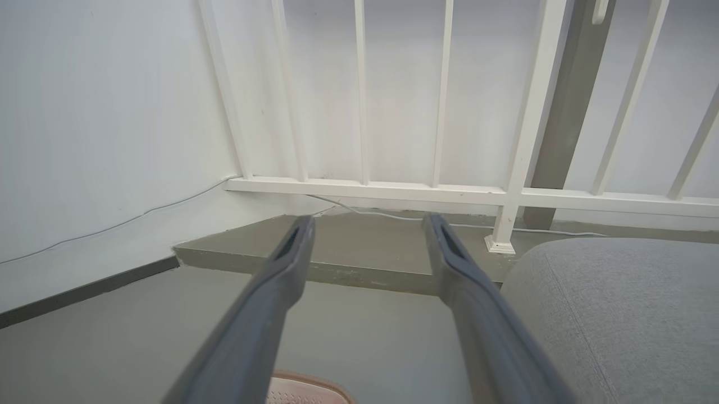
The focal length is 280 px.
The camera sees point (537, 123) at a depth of 24.5 inches.
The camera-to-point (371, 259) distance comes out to 30.8 inches.
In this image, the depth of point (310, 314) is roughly 27.8 inches.
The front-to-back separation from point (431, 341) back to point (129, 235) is 6.8 inches.
